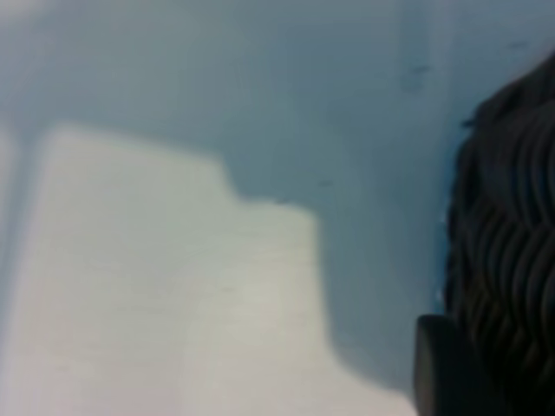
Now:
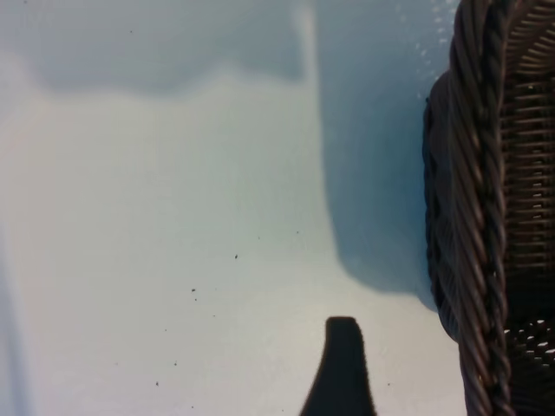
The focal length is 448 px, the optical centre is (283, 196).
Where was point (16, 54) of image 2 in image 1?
out of view
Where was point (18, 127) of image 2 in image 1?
out of view
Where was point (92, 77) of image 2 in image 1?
out of view
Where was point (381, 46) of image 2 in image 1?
out of view
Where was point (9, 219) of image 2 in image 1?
out of view
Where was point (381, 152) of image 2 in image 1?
out of view
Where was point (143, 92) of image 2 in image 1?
out of view
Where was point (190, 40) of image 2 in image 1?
out of view
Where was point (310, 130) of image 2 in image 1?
out of view
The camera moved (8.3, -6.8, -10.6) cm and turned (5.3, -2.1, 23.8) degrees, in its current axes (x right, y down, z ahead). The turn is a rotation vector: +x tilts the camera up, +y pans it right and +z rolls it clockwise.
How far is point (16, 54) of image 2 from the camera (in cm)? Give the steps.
Same point in image 1: out of view, so can't triangulate
Estimated depth ≈ 25.4 cm
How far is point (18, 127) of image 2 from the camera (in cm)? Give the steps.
Same point in image 1: out of view, so can't triangulate
Estimated depth ≈ 25.8 cm
